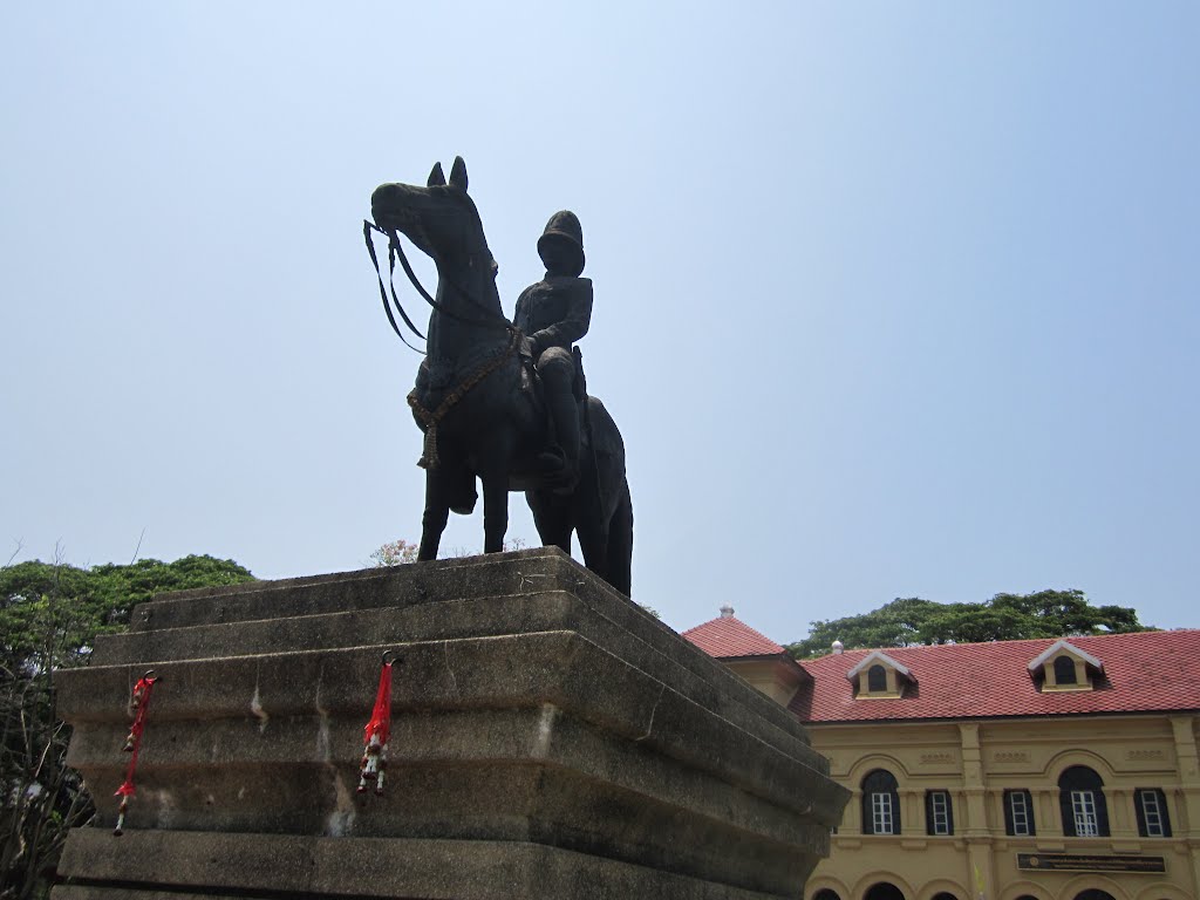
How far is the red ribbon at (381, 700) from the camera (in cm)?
385.4
